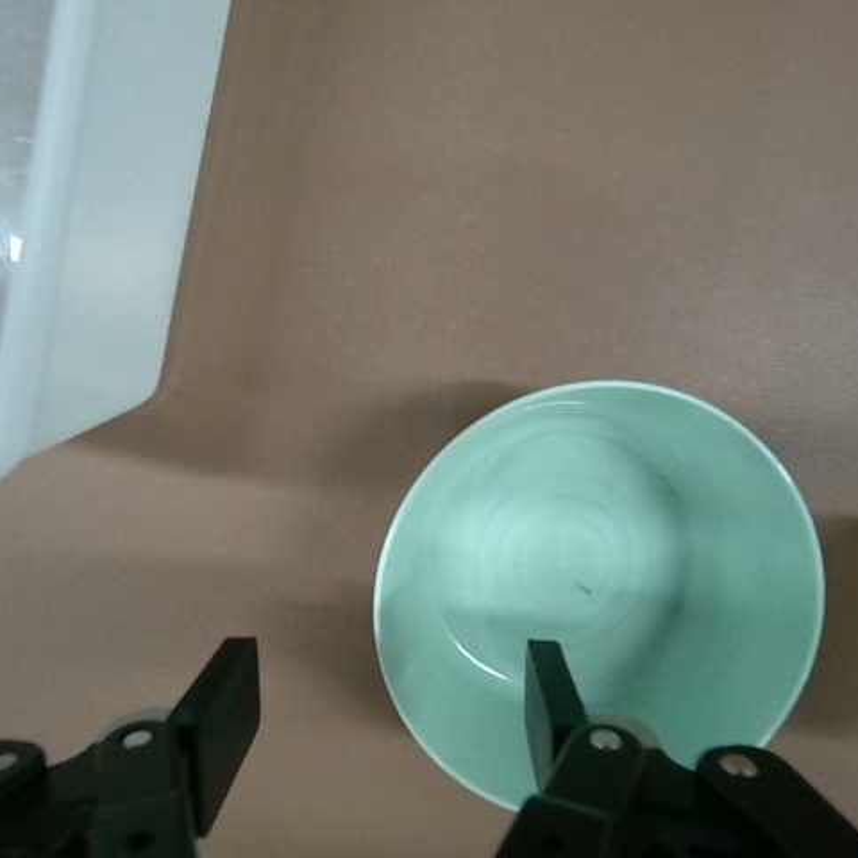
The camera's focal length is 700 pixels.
Is the arm lined up on the bowl at pixel 612,519, give or take 0.031 meters? Write 1 for yes and 0 for no. 0
How far does the hand need to go straight ahead to be even with the bowl at pixel 612,519? ~0.060 meters.
